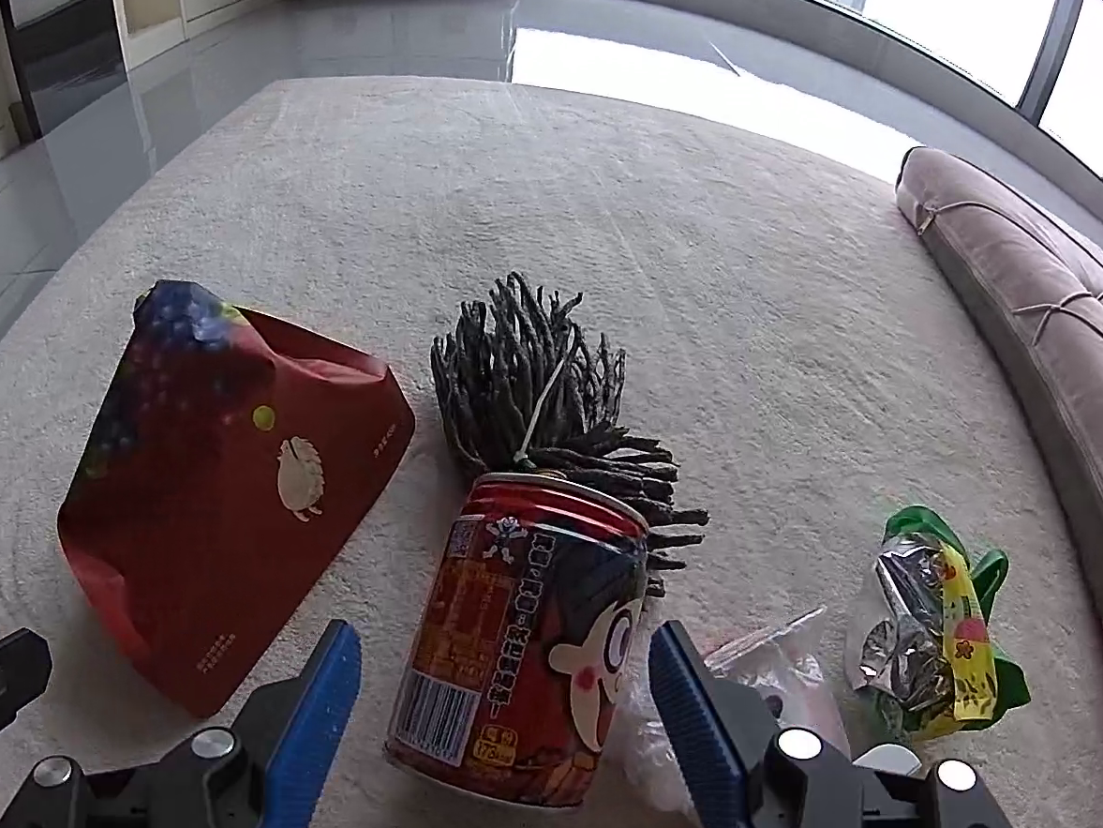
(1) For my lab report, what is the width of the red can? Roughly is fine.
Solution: 57 millimetres
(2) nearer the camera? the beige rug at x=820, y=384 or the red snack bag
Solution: the red snack bag
